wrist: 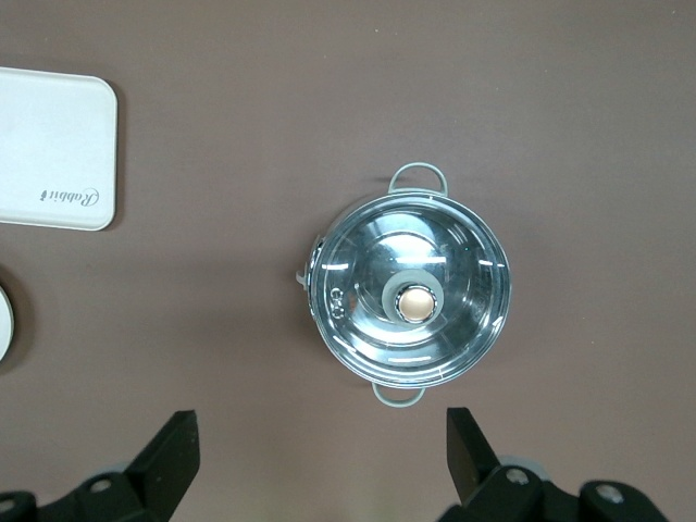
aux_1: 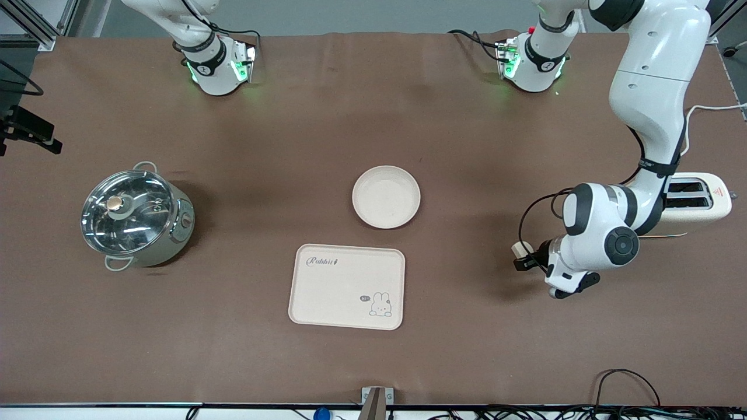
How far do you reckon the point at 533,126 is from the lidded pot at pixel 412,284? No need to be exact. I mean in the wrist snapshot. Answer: 12in
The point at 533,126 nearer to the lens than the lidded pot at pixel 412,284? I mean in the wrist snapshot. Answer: no
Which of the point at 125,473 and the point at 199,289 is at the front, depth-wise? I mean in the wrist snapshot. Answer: the point at 125,473
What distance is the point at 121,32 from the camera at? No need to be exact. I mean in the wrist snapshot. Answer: 23in
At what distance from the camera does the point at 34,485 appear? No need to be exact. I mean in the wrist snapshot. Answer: 27in
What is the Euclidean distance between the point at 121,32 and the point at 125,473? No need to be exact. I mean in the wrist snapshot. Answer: 26in
